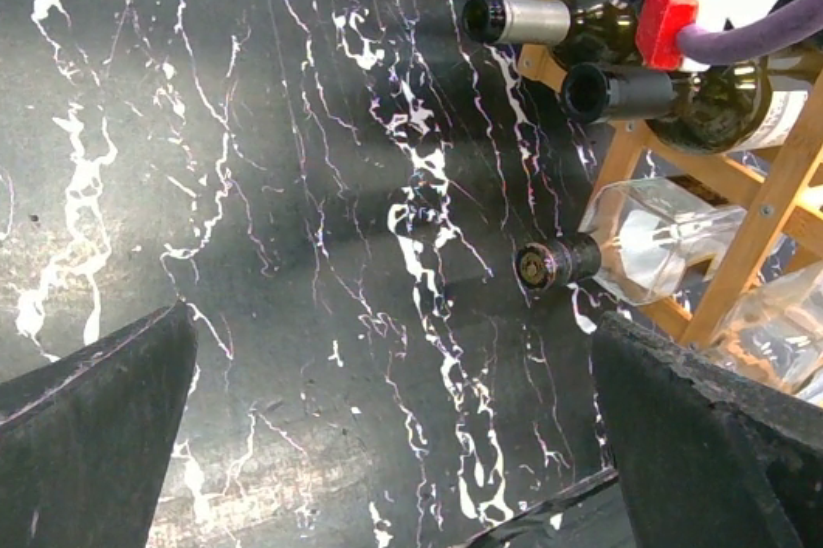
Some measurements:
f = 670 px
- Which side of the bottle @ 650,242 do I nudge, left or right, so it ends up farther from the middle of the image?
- left
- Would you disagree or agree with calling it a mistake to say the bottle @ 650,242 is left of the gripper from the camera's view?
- agree
